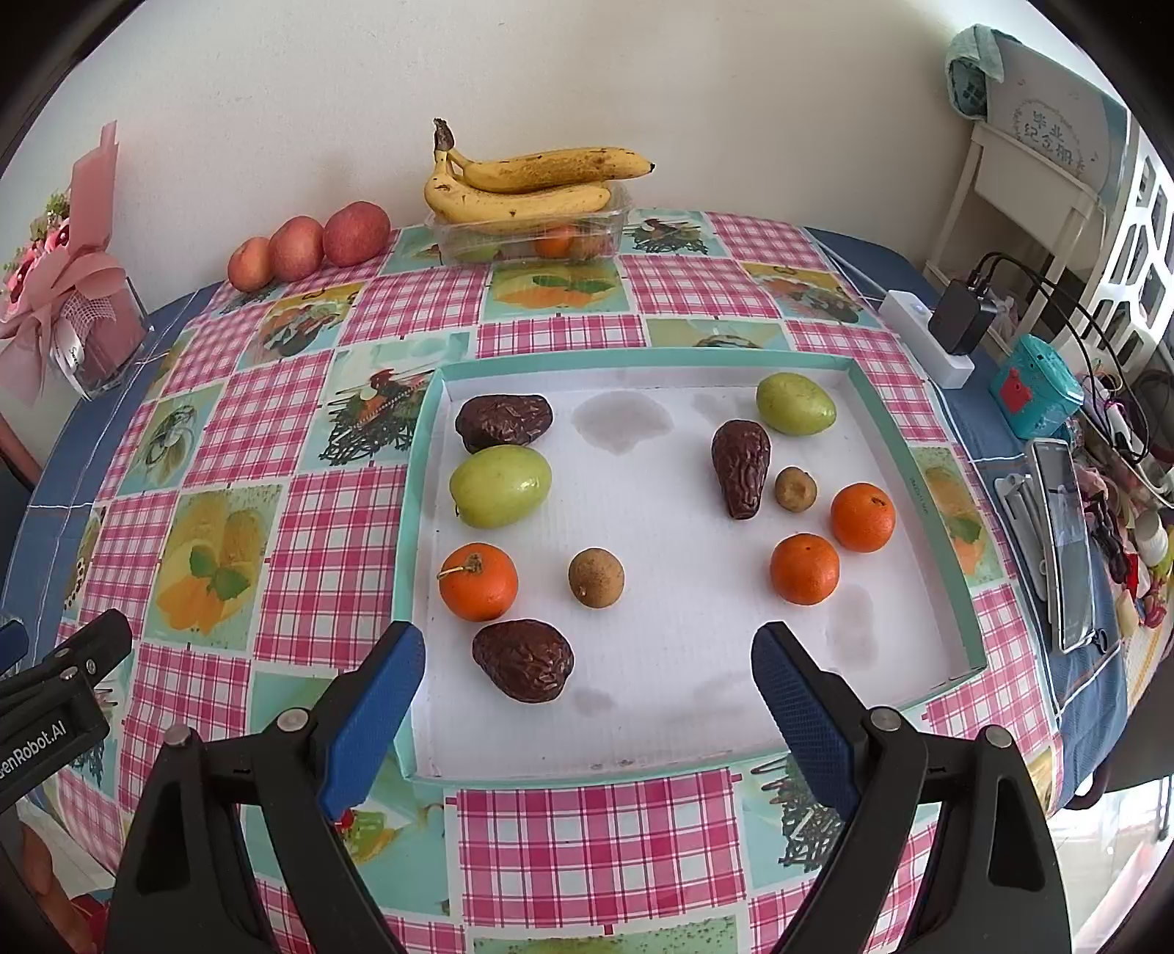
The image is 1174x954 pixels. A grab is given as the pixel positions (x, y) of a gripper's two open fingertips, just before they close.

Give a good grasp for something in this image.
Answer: [[669, 480], [787, 445]]

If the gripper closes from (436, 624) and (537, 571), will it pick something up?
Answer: Yes

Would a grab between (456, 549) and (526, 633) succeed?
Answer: No

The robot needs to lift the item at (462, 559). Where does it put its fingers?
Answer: [[435, 608], [532, 573]]

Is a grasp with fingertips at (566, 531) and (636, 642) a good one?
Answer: Yes

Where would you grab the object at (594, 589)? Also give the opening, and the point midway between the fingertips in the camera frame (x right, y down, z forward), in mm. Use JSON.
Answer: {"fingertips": [[547, 583], [645, 589]], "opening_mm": 45, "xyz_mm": [5, 37, 202]}

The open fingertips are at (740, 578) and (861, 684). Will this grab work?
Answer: No

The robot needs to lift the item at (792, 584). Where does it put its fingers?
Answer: [[756, 536], [832, 620]]

